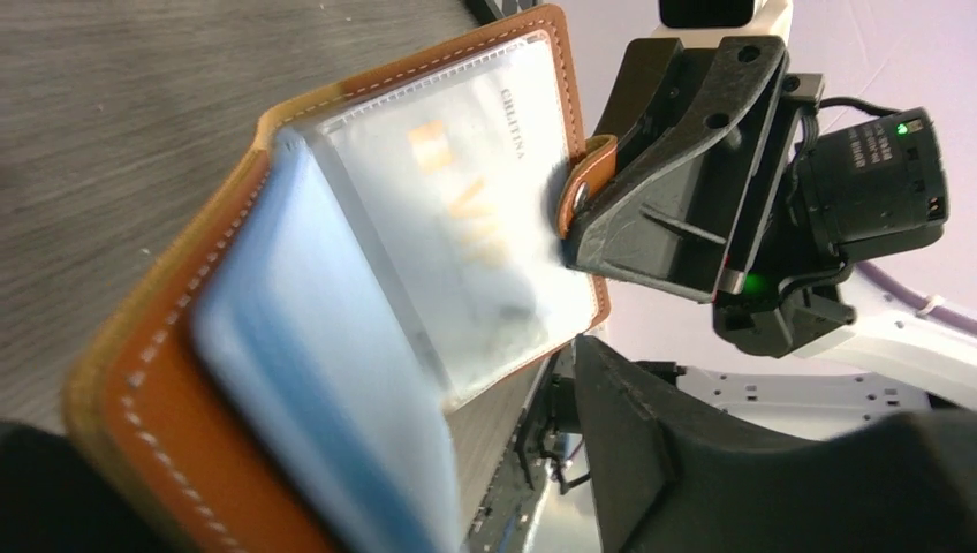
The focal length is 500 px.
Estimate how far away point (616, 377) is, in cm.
10.1
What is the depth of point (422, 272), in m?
0.124
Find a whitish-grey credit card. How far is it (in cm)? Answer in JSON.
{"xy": [442, 156], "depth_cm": 11.5}
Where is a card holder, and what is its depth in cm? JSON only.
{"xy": [157, 431], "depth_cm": 4.3}
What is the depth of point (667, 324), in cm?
82.5
